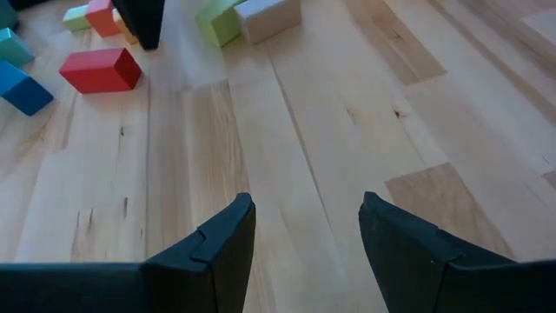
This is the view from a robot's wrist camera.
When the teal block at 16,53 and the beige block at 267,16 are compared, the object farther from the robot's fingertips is the teal block.
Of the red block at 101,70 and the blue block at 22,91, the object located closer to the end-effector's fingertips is the red block.
